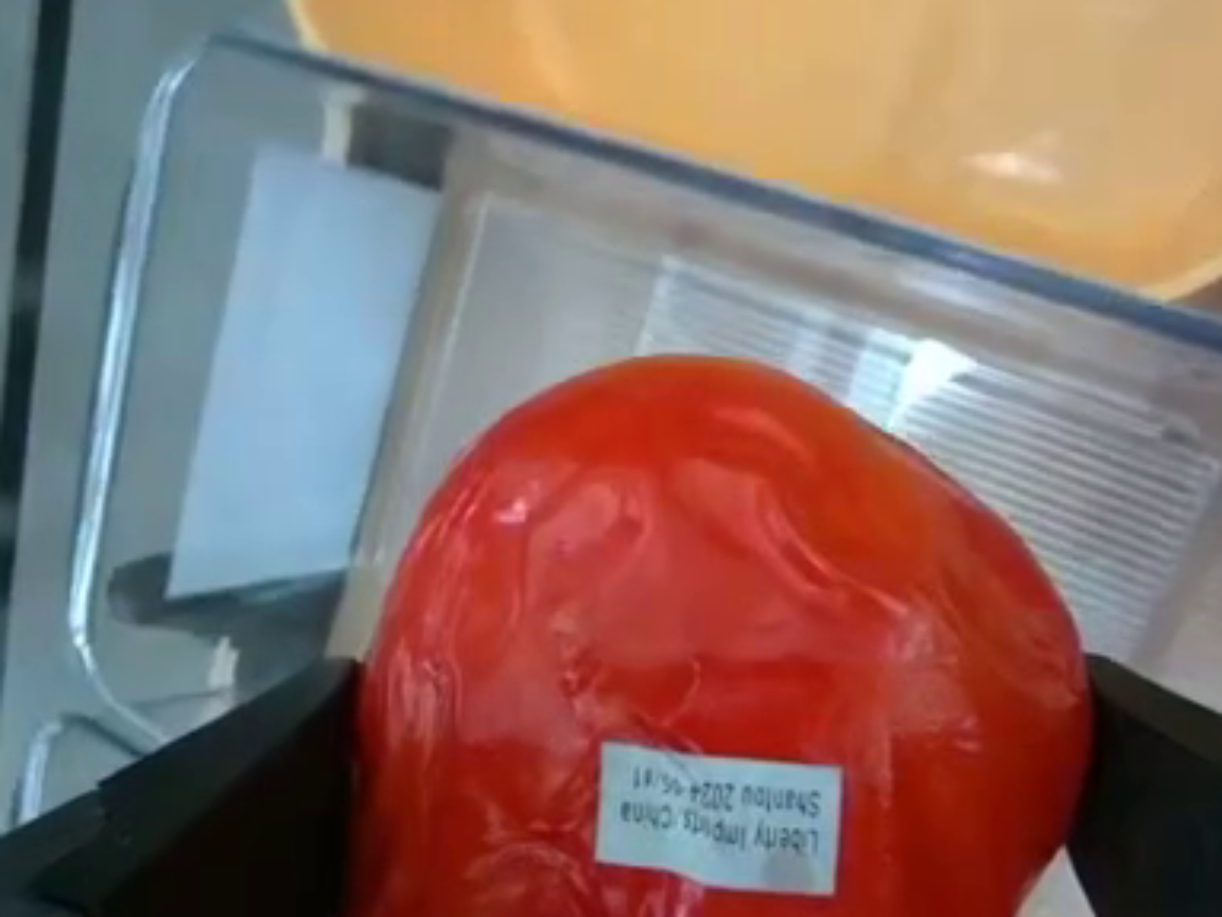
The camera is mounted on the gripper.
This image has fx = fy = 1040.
[request] Estimate depth: the red tomato at (711, 584). Reply in plain English.
[reply] Depth: 84 millimetres.
[request] how long is the white sticker at (723, 823)
Reply in plain English.
[reply] Roughly 19 millimetres at its longest.
[request] Checking: how far is the white sticker at (723, 823) from my camera right now? Reply in plain English.
[reply] Around 81 millimetres.
[request] Using depth, how far is the red tomato at (711, 584) from the white sticker at (723, 823)? Reply in plain English.
[reply] Roughly 19 millimetres in a straight line.
